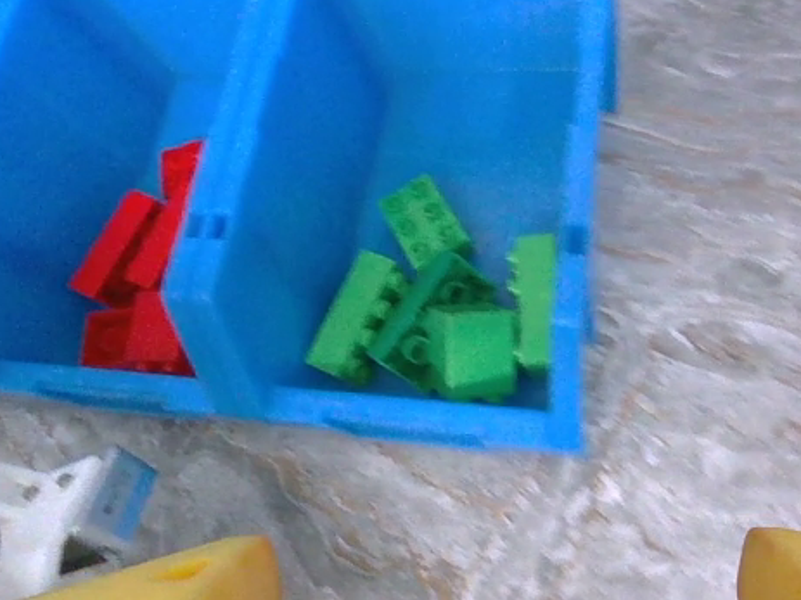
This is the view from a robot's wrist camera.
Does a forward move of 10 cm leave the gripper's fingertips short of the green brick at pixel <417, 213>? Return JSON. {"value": true}
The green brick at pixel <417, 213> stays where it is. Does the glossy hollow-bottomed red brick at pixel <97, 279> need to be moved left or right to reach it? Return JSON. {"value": "right"}
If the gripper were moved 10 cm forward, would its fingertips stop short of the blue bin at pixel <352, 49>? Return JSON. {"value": true}
